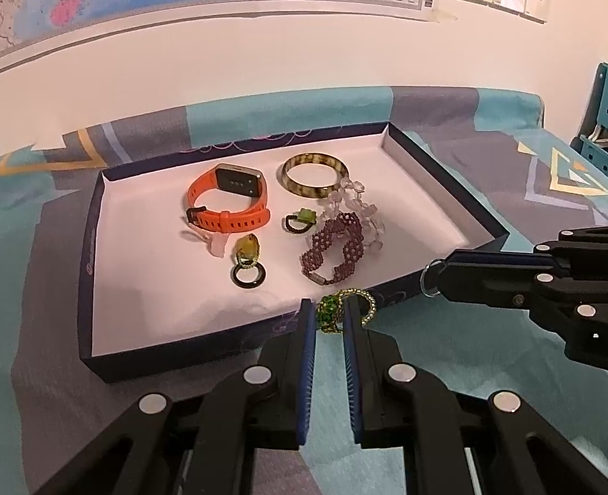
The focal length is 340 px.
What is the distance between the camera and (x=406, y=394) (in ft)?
0.237

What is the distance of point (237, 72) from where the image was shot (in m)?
0.327

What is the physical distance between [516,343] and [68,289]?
0.321 meters

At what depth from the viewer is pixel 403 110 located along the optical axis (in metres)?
0.412

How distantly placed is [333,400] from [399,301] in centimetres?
8.1

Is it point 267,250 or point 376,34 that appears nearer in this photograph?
point 267,250

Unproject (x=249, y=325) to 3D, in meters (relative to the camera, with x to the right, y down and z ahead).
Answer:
(-0.028, 0.041, 0.172)

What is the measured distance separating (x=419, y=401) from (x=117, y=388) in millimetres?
173

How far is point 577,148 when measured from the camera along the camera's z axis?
0.671 m

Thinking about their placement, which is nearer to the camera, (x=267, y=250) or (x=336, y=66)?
(x=267, y=250)

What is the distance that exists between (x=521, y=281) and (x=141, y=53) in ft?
1.197

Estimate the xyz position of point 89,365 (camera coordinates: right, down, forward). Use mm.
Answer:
(-116, 66, 150)

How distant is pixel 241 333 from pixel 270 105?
0.268 m

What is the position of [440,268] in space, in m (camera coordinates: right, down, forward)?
(0.062, 0.010, 0.147)

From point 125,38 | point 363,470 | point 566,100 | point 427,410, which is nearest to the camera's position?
point 427,410

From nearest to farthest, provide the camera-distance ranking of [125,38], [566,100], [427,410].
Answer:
[427,410]
[125,38]
[566,100]

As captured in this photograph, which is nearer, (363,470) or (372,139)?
(363,470)

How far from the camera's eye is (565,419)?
150 millimetres

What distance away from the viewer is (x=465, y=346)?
0.643 feet

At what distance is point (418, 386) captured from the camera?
0.240 feet

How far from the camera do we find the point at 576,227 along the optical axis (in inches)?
11.02

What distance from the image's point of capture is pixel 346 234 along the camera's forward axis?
24.7 centimetres

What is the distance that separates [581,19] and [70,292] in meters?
0.914
